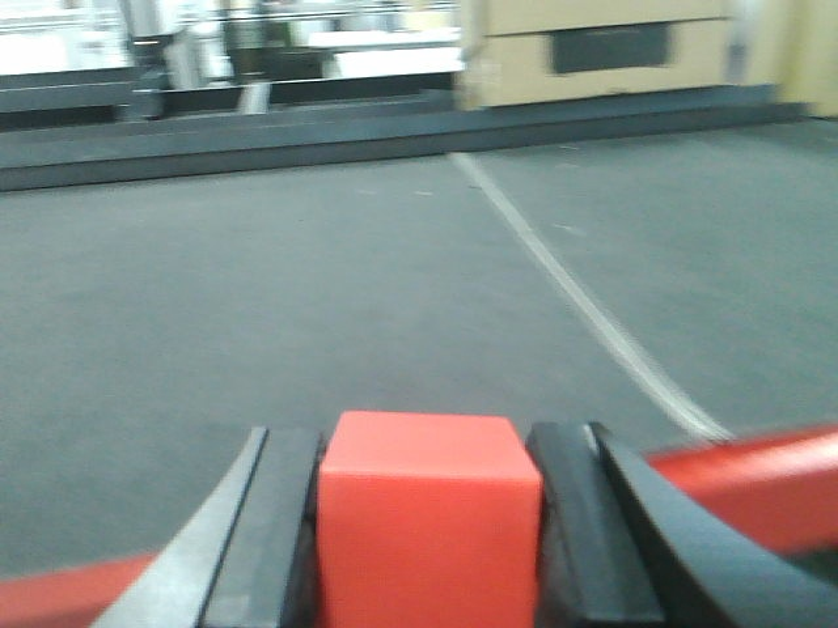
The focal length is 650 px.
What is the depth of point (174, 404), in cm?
57.1
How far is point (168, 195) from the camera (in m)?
1.035
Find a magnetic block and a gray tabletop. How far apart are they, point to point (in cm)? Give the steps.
Magnetic block: pixel (430, 522), depth ≈ 9.1 cm
Gray tabletop: pixel (329, 287), depth ≈ 75.4 cm
Gap across the image ≈ 11.3 cm
Depth gap = 75.4 − 9.1 = 66.3 cm
Distance = √(gap across the image² + depth gap²) = √(11.3² + 66.3²) = 67.3 cm
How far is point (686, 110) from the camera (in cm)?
121.3
